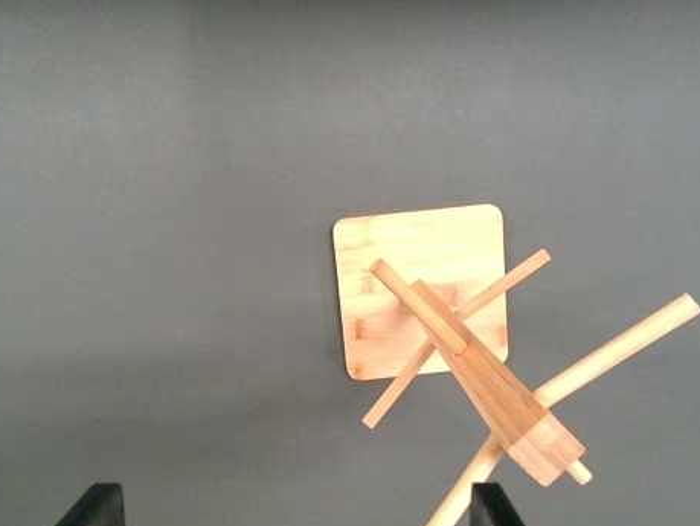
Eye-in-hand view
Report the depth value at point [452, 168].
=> Approx. 57.1 cm.
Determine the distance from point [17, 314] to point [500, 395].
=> Approx. 48.9 cm.
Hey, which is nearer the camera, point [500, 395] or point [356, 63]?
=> Point [500, 395].
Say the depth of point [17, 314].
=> Approx. 56.4 cm.
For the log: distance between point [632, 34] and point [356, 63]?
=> Approx. 25.7 cm.
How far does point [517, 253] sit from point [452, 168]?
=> Approx. 10.6 cm.
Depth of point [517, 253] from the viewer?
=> Approx. 58.6 cm.
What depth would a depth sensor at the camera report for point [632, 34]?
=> Approx. 56.5 cm.
